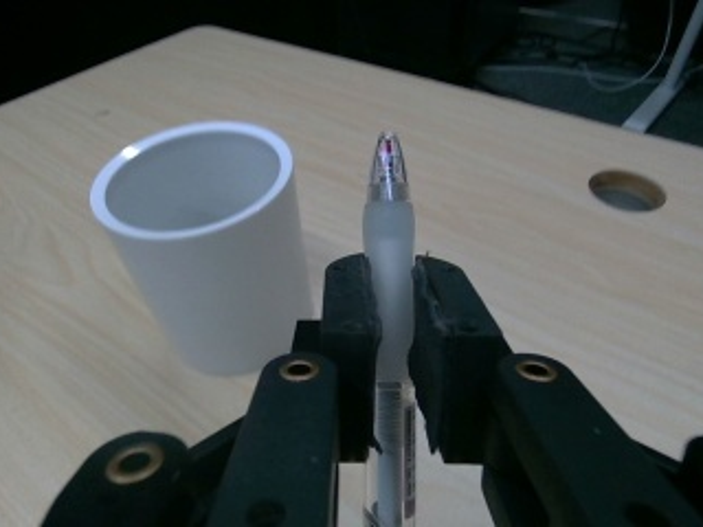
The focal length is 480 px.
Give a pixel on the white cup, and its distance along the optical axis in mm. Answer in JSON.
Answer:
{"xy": [207, 253], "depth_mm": 184}

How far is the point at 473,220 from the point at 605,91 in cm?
176.8

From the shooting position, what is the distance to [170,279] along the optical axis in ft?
0.63

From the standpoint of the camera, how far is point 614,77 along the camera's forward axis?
1818 millimetres

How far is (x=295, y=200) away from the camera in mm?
212

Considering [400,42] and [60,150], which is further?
[400,42]

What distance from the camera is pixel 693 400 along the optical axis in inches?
8.74

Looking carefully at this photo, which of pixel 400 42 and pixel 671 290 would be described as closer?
pixel 671 290

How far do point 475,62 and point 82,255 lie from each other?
1.81 m

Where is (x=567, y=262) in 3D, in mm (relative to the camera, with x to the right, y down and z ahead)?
(131, -1, 289)

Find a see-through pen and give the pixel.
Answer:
[389, 220]

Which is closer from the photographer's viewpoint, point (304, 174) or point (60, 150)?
point (304, 174)

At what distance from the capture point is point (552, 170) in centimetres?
35.7

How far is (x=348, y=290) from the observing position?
8.7cm

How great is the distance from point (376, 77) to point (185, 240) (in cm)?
36.6

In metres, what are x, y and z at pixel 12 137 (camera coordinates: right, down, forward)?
(-0.313, -0.117, 0.435)

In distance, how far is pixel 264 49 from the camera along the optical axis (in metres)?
0.56

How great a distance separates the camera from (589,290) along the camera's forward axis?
273mm

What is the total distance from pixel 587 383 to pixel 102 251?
0.982 ft
